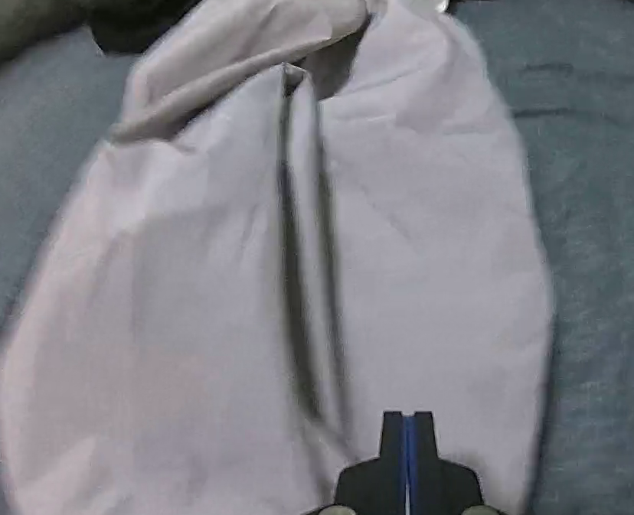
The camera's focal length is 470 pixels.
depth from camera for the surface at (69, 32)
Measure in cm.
around 72.5 centimetres
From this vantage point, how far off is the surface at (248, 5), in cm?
around 26.9 centimetres
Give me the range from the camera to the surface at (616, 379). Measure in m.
around 0.198 metres
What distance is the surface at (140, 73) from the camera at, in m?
around 0.265 metres
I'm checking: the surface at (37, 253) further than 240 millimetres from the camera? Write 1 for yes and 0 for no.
1
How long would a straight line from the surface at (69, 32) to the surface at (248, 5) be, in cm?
around 67.9 centimetres
